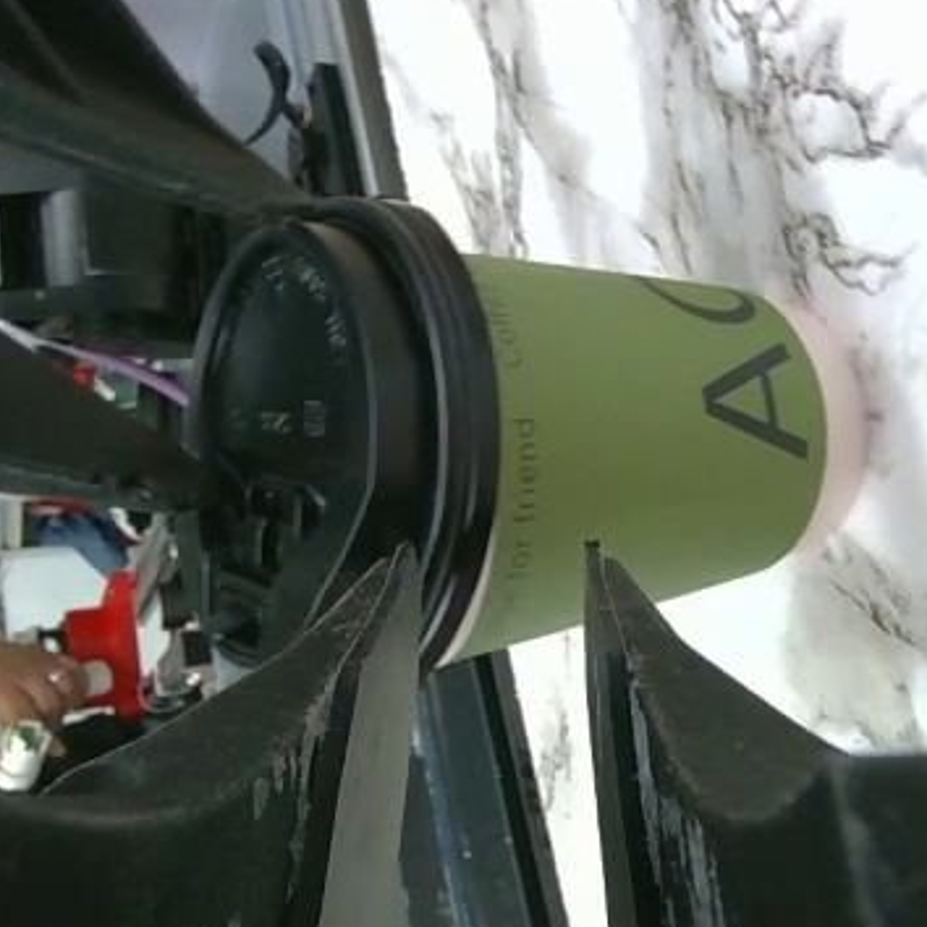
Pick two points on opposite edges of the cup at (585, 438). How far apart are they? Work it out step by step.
True size ≈ 14.0 cm
Endpoints: (187, 427), (862, 446)
Apparent size = √((862 − 187)² + (446 − 427)²) = 675 px
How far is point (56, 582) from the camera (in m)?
2.282
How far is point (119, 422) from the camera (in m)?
0.200
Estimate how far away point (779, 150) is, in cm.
23.9
